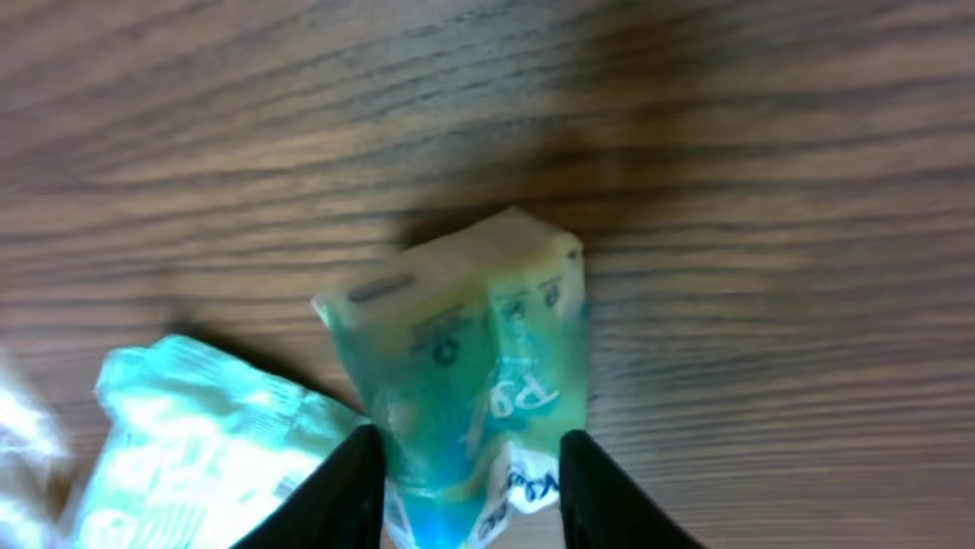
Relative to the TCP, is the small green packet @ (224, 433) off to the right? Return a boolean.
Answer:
False
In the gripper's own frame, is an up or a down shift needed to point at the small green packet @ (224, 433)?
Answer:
Down
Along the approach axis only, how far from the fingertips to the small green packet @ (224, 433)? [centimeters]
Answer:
About 3.2 cm
